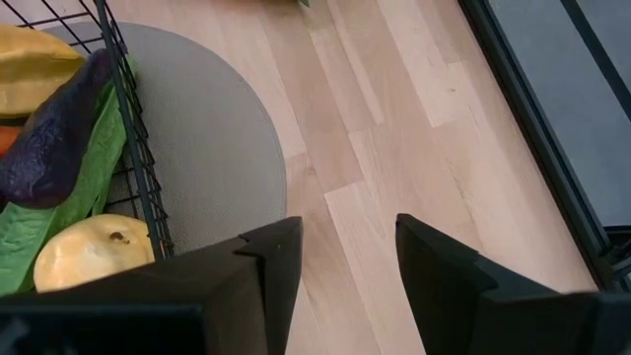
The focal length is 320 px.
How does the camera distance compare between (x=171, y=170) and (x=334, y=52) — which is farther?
(x=334, y=52)

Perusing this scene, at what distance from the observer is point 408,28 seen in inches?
15.27

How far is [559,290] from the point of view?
0.336 metres

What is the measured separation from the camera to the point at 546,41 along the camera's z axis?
41.6 centimetres

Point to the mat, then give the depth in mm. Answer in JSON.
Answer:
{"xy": [222, 138], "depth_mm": 339}

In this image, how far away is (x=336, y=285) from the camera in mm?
318

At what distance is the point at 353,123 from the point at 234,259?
12.01 inches

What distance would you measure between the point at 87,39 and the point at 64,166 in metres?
0.211

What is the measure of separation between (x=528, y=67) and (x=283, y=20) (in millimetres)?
317

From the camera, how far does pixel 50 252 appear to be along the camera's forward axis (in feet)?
0.610

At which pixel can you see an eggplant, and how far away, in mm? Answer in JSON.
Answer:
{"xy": [58, 139], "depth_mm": 203}

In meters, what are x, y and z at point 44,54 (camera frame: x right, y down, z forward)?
(-0.213, -0.096, 0.248)

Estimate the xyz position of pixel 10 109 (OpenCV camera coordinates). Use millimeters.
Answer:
(-224, -49, 232)

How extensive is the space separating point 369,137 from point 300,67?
11.3cm

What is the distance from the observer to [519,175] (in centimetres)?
36.0

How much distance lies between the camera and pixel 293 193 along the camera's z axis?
33.4 centimetres

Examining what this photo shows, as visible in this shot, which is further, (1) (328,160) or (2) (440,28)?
(2) (440,28)

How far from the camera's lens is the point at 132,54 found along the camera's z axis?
0.349m

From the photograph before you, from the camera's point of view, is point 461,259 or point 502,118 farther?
point 502,118
